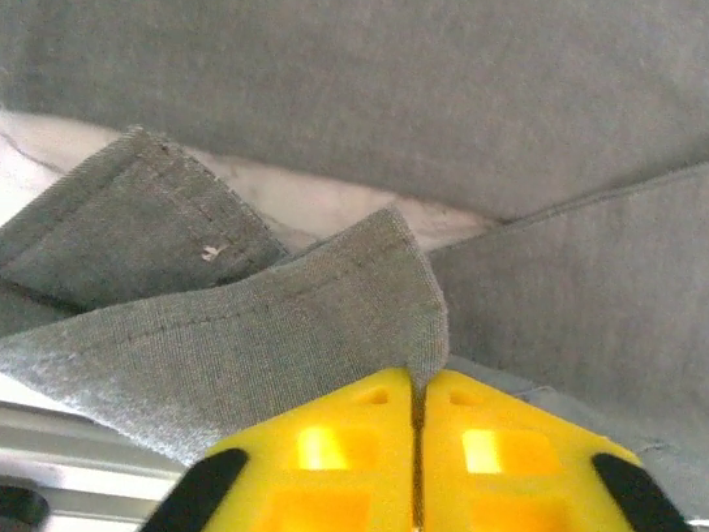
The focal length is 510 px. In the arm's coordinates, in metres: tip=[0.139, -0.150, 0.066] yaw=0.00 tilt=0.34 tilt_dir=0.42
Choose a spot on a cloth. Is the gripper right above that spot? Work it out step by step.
Cloth: at (498, 72)
Where the gripper would land: (390, 339)
Error right in the picture: about 0.041 m
Error up in the picture: about 0.053 m
Picture right, in the arm's axes = (cos(yaw), sin(yaw)) = (cos(0.00), sin(0.00)) = (1.000, 0.000)
Picture up, in the arm's axes = (-sin(yaw), cos(yaw)) = (0.000, 1.000)
Move = error right * picture right + error up * picture up = 0.041 * (1.000, 0.000) + 0.053 * (0.000, 1.000) = (0.041, 0.053) m
Target = tip + move = (0.139, -0.150) + (0.041, 0.053) = (0.180, -0.097) m
Length of the move = sqrt(0.041^2 + 0.053^2) = 0.067 m
Lined up (within 0.02 m)? 0.067 >= 0.02, so no
